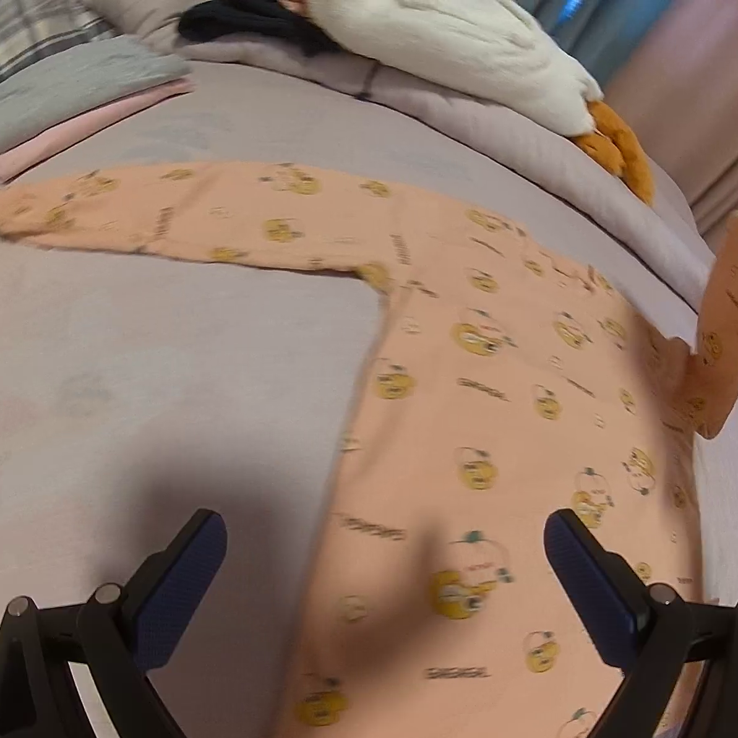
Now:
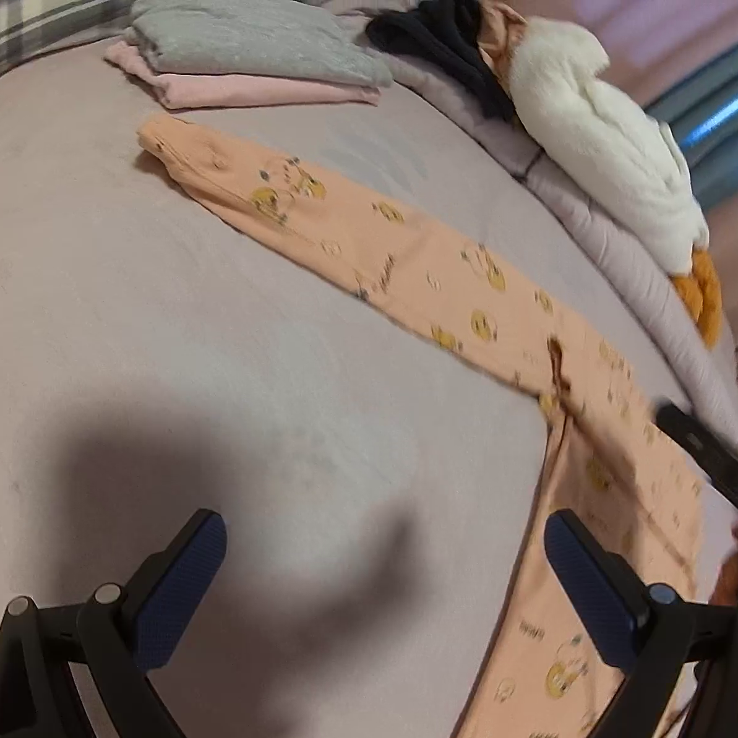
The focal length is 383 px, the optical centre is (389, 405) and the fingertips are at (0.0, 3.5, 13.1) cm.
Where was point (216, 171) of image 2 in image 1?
[22, 214]
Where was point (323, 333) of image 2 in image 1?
[102, 294]
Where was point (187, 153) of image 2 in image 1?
[2, 211]
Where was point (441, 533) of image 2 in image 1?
[224, 434]
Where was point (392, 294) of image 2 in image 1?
[170, 238]
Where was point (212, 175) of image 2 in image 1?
[20, 218]
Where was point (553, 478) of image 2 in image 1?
[389, 347]
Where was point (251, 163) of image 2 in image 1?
[58, 193]
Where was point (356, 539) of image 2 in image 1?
[132, 456]
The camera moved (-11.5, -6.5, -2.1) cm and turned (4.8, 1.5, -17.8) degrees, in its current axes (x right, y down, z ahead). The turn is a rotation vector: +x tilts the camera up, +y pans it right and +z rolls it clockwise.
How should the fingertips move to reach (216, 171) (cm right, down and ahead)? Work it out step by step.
Match in image 1: (22, 214)
Lens distortion: too large to triangulate
Estimated depth ≈ 19.5 cm
Right of the camera ≈ -11.2 cm
Down from the camera ≈ -15.2 cm
Offset = (right, down, depth) − fingertips = (-11.2, -15.2, 19.5) − (0.0, 3.5, 13.1) = (-11.2, -18.7, 6.4) cm
Would the fingertips close on that exact spot? no
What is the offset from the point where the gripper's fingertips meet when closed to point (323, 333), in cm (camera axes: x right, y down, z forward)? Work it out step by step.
Match in image 1: (102, 294)
Lens distortion: too large to triangulate
Estimated depth ≈ 20.2 cm
Right of the camera ≈ -3.6 cm
Down from the camera ≈ -3.9 cm
Offset = (right, down, depth) − fingertips = (-3.6, -3.9, 20.2) − (0.0, 3.5, 13.1) = (-3.6, -7.4, 7.1) cm
Would the fingertips close on that exact spot? no
